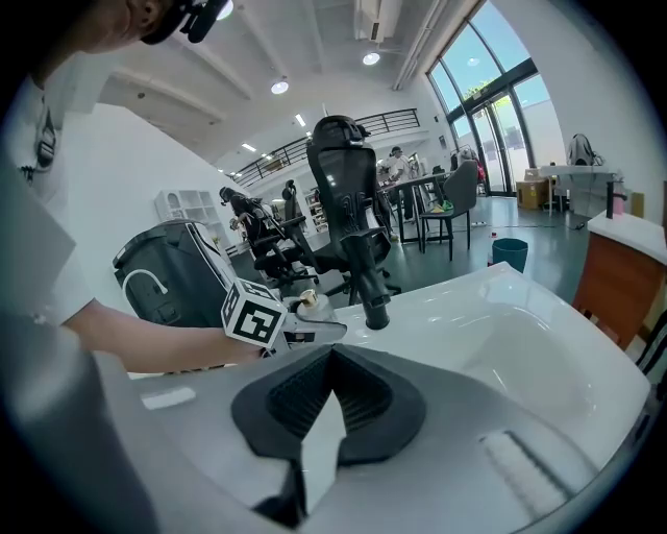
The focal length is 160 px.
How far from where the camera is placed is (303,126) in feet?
13.900

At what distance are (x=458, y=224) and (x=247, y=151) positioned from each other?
649.9 cm

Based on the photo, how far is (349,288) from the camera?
1.148 m

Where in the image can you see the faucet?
(371,282)

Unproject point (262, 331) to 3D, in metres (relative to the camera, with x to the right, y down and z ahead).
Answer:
(-0.097, 0.086, 0.192)

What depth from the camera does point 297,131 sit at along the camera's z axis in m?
4.314

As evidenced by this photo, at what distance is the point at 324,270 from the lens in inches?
36.92

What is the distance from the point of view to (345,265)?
866 mm

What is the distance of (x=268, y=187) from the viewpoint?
489.9 centimetres

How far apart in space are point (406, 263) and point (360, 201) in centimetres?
85.4

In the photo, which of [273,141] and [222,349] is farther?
[273,141]

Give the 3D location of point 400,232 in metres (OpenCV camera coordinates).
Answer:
(0.840, -0.448, 1.886)

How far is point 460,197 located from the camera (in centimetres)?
94.2

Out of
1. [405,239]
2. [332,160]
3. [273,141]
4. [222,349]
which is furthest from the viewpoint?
[273,141]

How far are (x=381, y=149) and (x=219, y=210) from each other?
16.457ft

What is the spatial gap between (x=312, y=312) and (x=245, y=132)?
6.633m

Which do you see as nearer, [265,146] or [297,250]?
[297,250]

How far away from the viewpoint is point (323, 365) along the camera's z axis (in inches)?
3.60
